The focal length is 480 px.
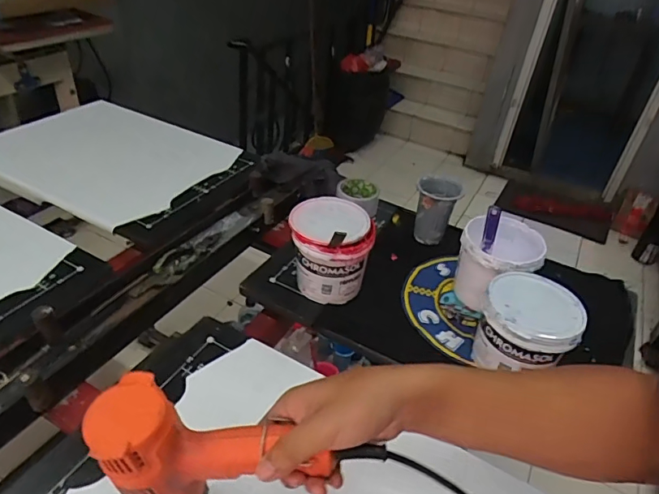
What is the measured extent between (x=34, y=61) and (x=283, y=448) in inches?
83.21

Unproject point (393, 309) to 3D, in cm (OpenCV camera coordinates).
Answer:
(10.9, 10.6, 81.6)

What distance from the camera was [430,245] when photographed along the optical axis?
95.8 centimetres

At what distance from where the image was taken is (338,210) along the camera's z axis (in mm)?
796

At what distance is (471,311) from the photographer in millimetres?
816

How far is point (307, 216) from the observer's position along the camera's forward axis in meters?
0.80

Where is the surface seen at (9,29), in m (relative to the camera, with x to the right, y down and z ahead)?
(-1.169, -0.794, 1.747)

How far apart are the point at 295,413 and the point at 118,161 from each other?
957 millimetres

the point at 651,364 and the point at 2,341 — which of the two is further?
the point at 651,364

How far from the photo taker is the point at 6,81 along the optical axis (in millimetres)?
1907

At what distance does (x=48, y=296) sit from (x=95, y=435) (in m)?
0.51

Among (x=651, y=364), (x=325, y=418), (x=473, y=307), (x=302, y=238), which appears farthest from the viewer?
(x=651, y=364)

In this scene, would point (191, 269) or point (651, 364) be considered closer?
point (191, 269)

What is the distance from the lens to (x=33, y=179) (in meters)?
1.03

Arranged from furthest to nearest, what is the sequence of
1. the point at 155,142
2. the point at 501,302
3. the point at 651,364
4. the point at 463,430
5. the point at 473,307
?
the point at 651,364 → the point at 155,142 → the point at 473,307 → the point at 501,302 → the point at 463,430

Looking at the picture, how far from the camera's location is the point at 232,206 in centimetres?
100.0

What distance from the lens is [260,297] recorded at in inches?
31.28

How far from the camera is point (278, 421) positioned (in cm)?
37.9

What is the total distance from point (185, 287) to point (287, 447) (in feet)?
1.61

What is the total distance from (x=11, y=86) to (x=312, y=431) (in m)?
2.18

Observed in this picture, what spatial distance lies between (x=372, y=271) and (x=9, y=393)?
57.4cm

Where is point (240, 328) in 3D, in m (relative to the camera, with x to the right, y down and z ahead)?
(-0.328, 0.300, 1.769)

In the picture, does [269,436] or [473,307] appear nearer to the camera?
[269,436]
